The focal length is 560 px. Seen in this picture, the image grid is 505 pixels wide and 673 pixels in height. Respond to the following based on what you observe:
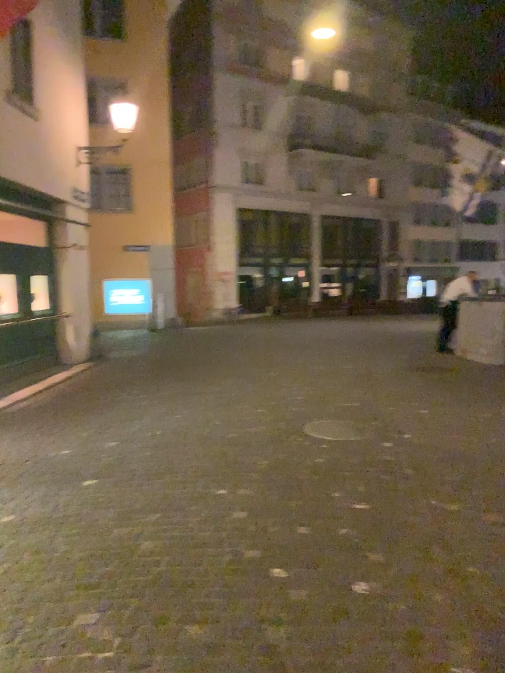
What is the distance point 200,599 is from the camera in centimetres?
269

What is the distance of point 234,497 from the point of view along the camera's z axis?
3.93 meters

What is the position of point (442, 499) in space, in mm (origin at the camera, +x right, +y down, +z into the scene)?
(1329, 1189, 3900)

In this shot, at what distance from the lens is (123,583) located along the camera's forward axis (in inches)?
112

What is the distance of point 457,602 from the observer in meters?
2.70

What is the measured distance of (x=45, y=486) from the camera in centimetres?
431

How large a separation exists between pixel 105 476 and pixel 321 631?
8.05 ft

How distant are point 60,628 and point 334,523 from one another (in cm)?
172

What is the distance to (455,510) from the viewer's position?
3.73 metres

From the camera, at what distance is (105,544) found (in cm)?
330

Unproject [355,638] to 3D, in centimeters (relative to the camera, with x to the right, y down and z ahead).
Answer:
(45, 134, 242)

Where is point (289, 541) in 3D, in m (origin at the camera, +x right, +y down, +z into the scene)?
(0.22, 1.24, 3.27)

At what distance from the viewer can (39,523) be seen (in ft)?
12.0

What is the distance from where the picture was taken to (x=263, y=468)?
4.49 meters
